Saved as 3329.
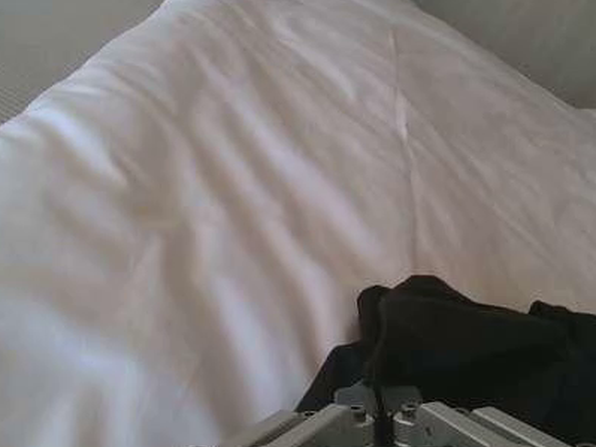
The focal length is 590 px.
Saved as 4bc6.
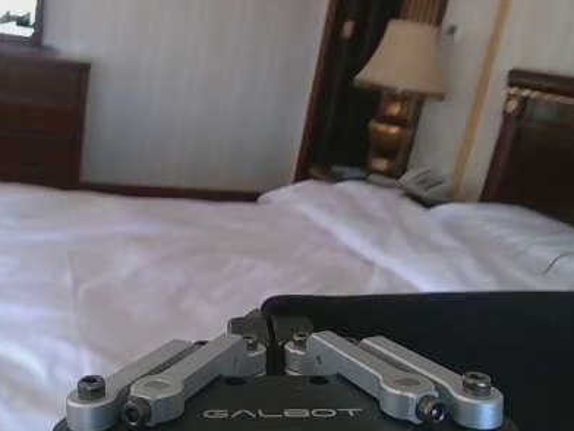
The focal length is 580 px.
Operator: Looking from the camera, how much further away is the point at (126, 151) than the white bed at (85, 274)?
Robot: roughly 245.2cm
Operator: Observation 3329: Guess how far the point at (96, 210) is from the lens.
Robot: roughly 32.7cm
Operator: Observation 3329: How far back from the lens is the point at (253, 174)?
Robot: roughly 45.0cm
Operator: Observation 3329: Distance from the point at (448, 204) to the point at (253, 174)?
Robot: roughly 19.8cm
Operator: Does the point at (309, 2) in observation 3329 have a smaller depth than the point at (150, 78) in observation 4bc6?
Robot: yep
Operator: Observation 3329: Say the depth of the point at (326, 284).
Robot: roughly 37.1cm
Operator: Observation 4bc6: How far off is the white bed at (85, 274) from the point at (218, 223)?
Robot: roughly 56.0cm
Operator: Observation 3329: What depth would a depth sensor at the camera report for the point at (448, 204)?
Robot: roughly 54.3cm
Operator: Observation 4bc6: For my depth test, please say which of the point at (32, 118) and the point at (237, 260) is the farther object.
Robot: the point at (32, 118)
